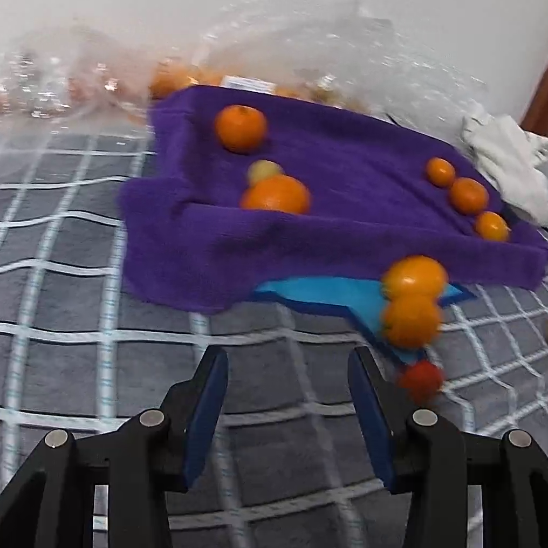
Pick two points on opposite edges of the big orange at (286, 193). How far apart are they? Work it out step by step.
Physical size: about 3.4 cm
Edge pixels: (248, 190), (309, 196)
Size in pixels = sqrt((309 - 248)^2 + (196 - 190)^2) = 61 px
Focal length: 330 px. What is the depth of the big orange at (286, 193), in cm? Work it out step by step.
Distance = focal length * physical size / size in pixels = 330 * 3.4 / 61 = 18.4 cm
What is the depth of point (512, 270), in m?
0.241
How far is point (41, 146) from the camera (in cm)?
19.5
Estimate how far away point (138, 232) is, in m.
0.142
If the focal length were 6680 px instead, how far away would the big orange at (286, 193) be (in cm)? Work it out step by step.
Distance = focal length * physical size / size in pixels = 6680 * 3.4 / 61 = 372.3 cm
